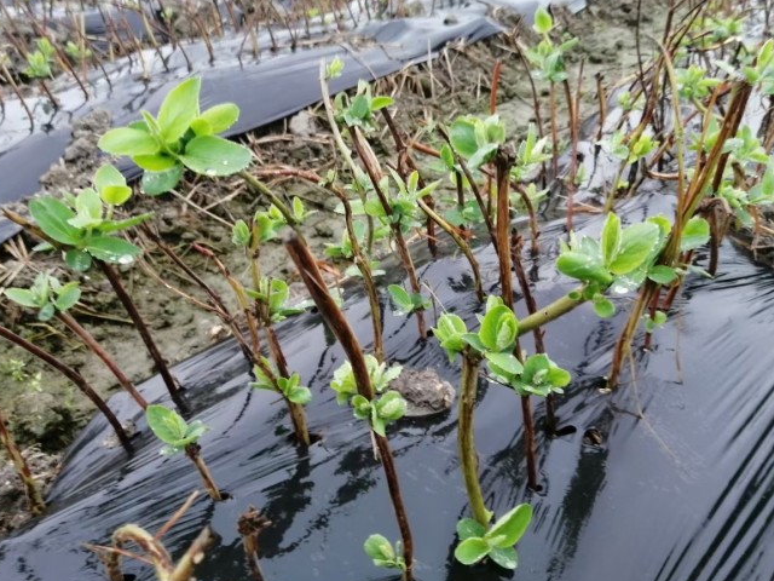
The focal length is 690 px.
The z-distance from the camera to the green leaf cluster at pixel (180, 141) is 362 millimeters.
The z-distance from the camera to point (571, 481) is 540 millimeters.
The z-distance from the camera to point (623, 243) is 359 millimeters.
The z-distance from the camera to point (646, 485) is 536 millimeters.
